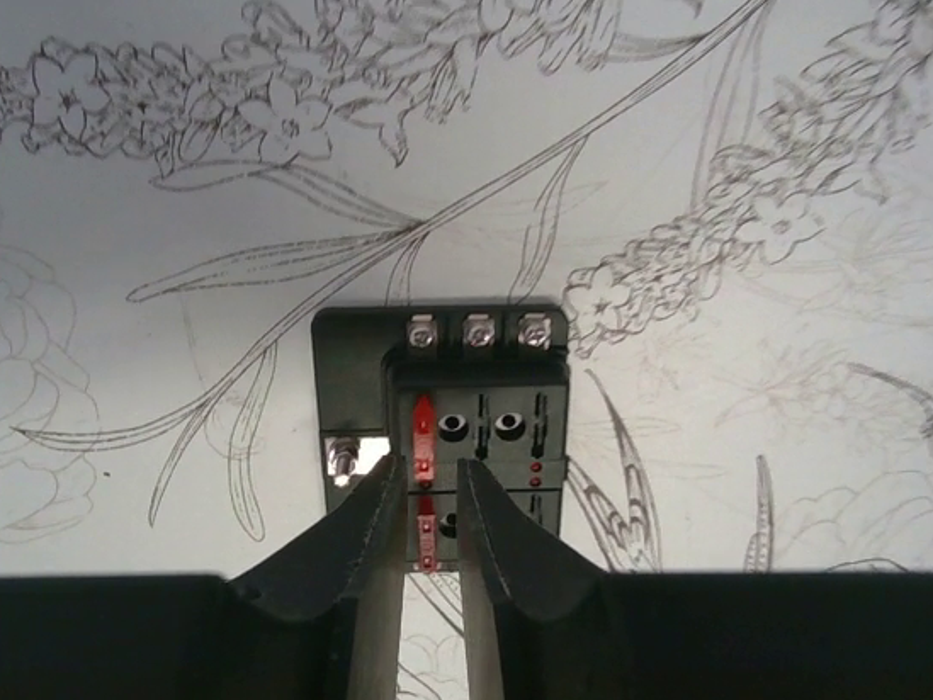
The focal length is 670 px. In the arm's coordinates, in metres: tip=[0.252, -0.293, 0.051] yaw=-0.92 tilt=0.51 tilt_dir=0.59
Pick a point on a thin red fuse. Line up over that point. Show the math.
Thin red fuse: at (424, 412)
Spot straight below the gripper: (410, 422)
Offset right in the picture ≈ 0.003 m
Offset up in the picture ≈ 0.003 m
Picture right, in the arm's axes = (cos(yaw), sin(yaw)) = (cos(-0.92), sin(-0.92)) = (0.606, -0.796)
Picture up, in the arm's axes = (-sin(yaw), cos(yaw)) = (0.796, 0.606)
Move = offset right · picture right + offset up · picture up = 0.003 · (0.606, -0.796) + 0.003 · (0.796, 0.606) = (0.004, -0.001) m
Target = tip + move = (0.252, -0.293) + (0.004, -0.001) = (0.256, -0.294) m
Length of the move = √(0.004² + (-0.001)²) = 0.004 m
Lined up already (within 0.02 m)? 0.004 < 0.02, so yes
